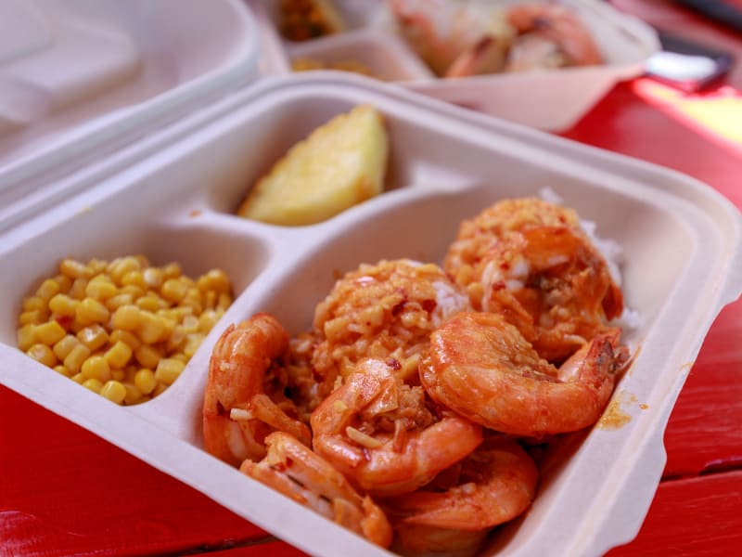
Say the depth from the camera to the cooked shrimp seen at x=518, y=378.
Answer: Around 31.0 cm
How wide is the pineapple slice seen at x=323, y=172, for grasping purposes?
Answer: Around 3.5 cm
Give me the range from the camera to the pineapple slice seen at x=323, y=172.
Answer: Around 42.6 cm
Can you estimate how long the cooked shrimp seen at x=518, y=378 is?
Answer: Around 6.0 cm
